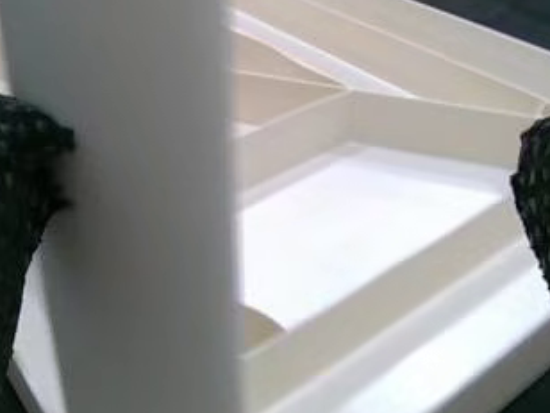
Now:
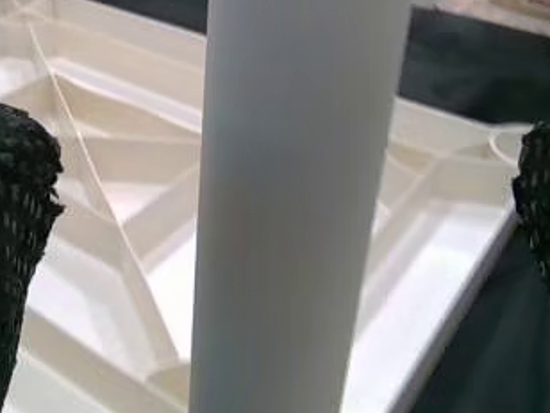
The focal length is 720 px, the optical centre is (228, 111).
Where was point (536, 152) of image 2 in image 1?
on the gripper
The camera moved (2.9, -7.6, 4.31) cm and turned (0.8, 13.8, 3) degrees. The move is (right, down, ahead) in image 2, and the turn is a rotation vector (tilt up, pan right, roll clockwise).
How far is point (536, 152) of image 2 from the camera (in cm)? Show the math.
In image 1: it moves with the camera, so can't triangulate
Depth by eye ≈ 9.5 cm
